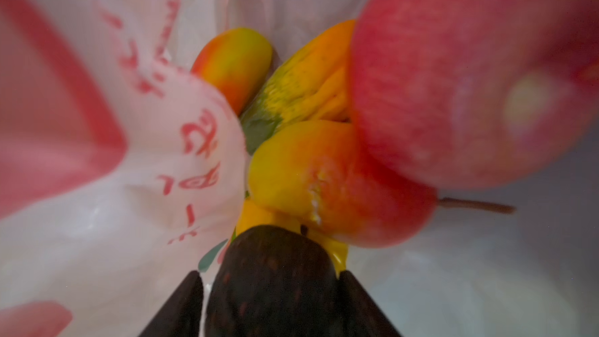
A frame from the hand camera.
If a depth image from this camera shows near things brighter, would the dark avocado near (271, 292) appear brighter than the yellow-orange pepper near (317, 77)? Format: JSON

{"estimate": "yes"}

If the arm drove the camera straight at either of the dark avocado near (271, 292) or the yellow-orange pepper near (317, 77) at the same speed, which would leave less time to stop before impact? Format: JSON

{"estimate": "the dark avocado"}

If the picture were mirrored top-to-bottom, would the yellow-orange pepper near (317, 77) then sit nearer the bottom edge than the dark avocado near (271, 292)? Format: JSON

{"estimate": "yes"}

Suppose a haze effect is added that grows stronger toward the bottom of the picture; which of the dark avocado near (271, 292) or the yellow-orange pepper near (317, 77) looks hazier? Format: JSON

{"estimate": "the dark avocado"}

